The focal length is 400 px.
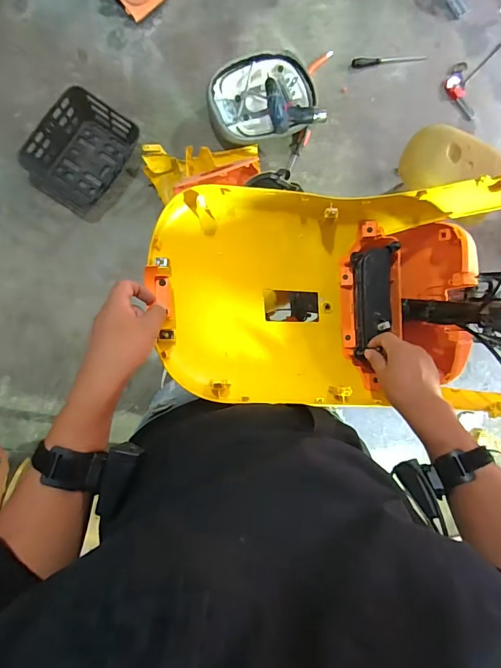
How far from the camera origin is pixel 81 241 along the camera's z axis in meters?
1.341

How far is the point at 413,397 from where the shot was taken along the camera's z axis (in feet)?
1.674

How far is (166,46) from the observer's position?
1391 mm

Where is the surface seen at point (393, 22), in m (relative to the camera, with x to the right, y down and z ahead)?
(0.528, -1.144, 1.483)

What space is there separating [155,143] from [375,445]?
1.291 meters

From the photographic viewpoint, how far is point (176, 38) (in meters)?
1.379

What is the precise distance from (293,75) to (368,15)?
445mm

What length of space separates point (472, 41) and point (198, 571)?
83.13 inches

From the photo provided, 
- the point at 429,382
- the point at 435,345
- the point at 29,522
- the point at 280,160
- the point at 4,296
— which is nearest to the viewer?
the point at 29,522

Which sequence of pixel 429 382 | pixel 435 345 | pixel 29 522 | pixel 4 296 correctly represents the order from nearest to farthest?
pixel 29 522
pixel 429 382
pixel 435 345
pixel 4 296

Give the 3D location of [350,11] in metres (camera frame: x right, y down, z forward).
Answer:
(0.369, -1.184, 1.486)

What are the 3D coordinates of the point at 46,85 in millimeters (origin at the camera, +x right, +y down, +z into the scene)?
(-674, -824, 1361)

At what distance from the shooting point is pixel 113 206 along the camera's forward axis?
1.366 meters

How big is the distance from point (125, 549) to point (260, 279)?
16.78 inches

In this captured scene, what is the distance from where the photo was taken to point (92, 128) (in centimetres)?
134.3

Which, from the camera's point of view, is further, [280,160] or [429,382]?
[280,160]

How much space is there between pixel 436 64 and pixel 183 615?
1926 millimetres

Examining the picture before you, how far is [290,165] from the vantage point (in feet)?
4.729

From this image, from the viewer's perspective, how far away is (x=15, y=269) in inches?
51.37

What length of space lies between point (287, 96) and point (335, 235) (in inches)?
37.37

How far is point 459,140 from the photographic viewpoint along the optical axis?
1.202 metres

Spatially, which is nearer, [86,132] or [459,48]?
[86,132]

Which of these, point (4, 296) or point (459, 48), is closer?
point (4, 296)
